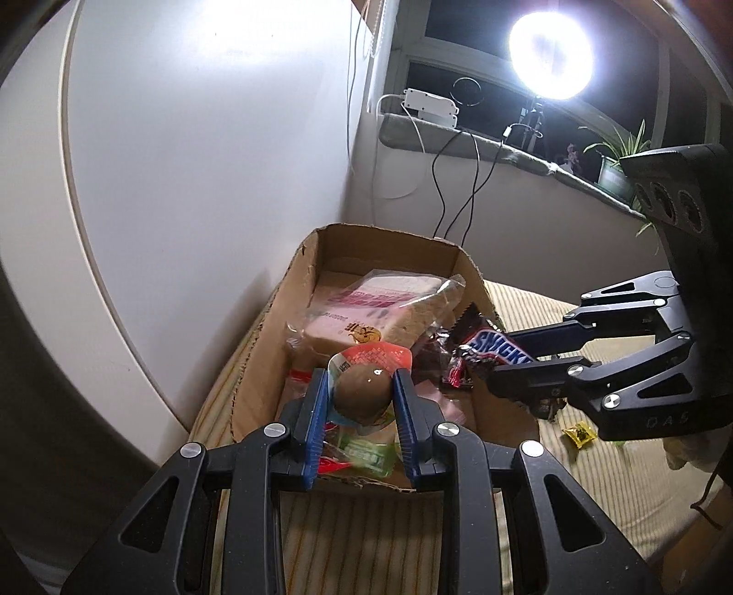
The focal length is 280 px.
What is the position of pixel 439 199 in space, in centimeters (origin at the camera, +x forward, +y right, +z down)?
(62.3, 18.7, -24.9)

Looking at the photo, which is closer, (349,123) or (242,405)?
(242,405)

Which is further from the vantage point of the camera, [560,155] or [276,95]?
[560,155]

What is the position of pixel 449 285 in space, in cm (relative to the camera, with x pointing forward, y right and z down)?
(22.4, 7.2, -1.5)

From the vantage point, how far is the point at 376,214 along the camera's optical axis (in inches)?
26.59

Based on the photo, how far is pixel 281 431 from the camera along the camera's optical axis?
0.255 ft

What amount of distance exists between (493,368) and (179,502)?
0.457 ft

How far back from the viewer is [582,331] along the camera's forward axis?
0.121 meters

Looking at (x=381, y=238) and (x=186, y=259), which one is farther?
(x=381, y=238)

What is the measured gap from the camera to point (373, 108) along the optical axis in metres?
0.545

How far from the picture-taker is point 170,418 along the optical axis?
0.471 ft

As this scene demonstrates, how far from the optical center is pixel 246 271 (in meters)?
0.243

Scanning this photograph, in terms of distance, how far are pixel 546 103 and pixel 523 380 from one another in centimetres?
150.8

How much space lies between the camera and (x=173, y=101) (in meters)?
0.092

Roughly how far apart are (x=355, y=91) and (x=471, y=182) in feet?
1.082

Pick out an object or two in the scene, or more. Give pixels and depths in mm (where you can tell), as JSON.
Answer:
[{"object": "yellow candy", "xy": [580, 433], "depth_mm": 184}, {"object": "bright lamp", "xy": [550, 51]}, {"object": "orange foil lid", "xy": [383, 354], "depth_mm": 126}, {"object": "cardboard box", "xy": [300, 275], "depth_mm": 252}, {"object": "wrapped sandwich", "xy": [380, 307], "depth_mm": 200}]

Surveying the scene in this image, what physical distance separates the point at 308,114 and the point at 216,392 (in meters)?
0.308

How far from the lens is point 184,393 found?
169 millimetres
